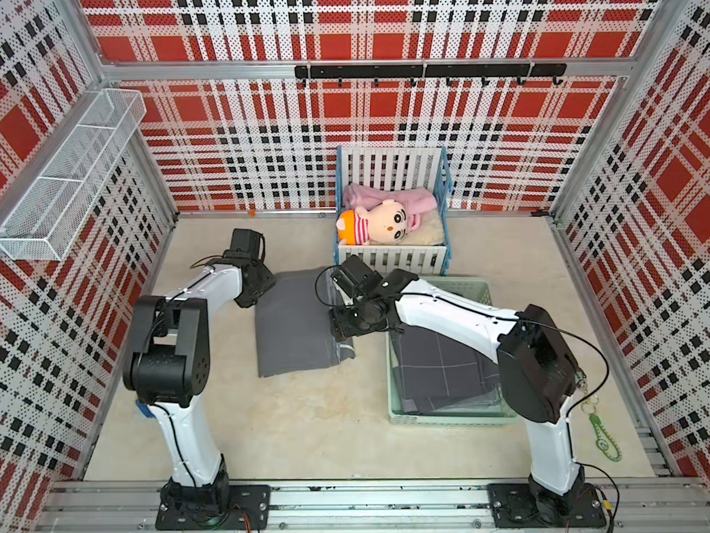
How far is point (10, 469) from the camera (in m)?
0.680
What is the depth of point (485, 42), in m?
0.894
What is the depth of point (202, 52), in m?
0.899
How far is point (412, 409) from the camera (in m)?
0.845
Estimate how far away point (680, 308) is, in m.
0.826
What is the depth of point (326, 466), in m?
0.804
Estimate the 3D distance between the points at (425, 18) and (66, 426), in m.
1.104
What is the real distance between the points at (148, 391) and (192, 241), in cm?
70.6
